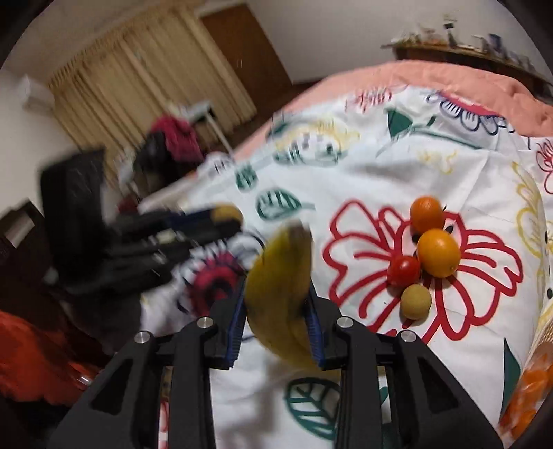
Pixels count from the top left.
Operator: Could you tell me how far apart the yellow curved banana near 280,294 and the spot at pixel 399,193 really are?
Robot: roughly 19.5 centimeters
Operator: For this image, determine the depth of the yellow curved banana near 280,294.
Robot: roughly 9.1 centimeters
Operator: How much distance separates the camera from the spot at pixel 301,365?
Robot: roughly 11.2 centimeters
Operator: Give the depth of the spot at pixel 399,193 relative to the camera.
Robot: roughly 21.0 centimeters
Operator: How far into the scene is the spot at pixel 318,53, counting from the camera?
Robot: roughly 243.1 centimeters
